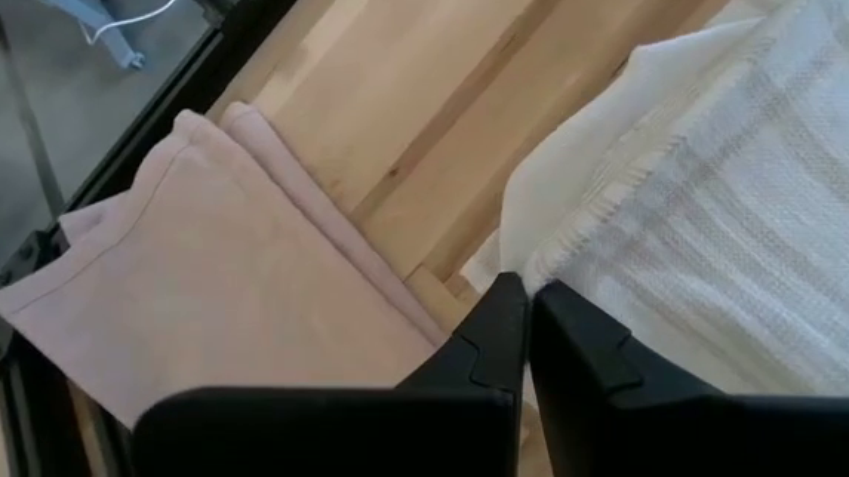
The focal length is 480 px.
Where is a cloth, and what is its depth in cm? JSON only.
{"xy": [203, 294], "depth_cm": 23.2}
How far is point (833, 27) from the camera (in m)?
0.132
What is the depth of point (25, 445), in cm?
23.3
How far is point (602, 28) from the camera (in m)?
0.189
